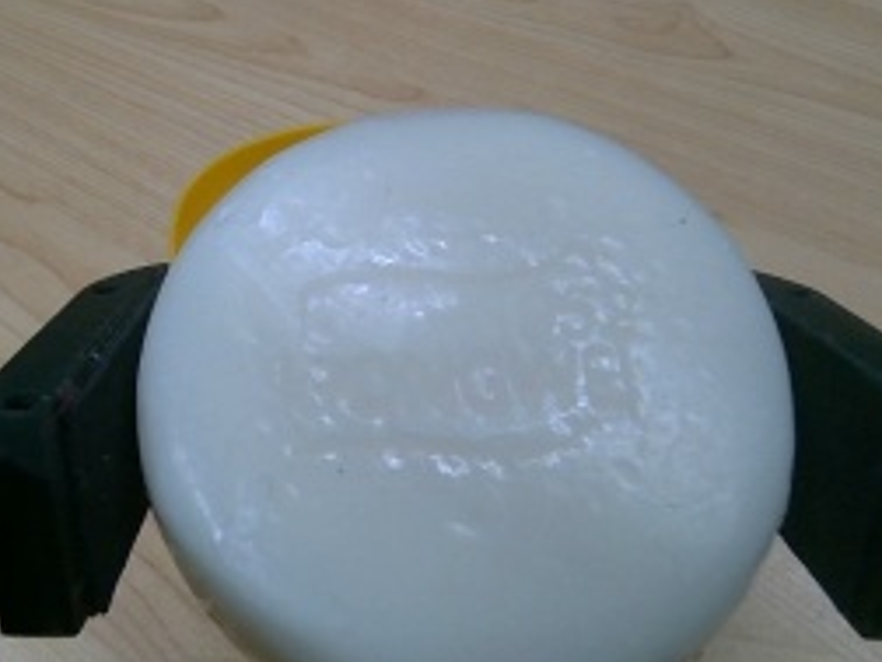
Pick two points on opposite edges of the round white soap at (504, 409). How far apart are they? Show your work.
Physical size ≈ 6.2 cm
Opposite edges: (138, 409), (789, 409)
Size in pixels = 789 - 138 = 651 px
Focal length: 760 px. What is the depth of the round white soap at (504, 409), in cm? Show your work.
Distance from the camera = focal length · physical size / size in pixels = 760 · 6.2 / 651 = 7.2 cm
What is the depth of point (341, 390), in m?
0.069
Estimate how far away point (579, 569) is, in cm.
6.3
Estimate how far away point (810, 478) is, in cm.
7.9
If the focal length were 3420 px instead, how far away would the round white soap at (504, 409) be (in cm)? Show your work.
Distance from the camera = focal length · physical size / size in pixels = 3420 · 6.2 / 651 = 32.6 cm
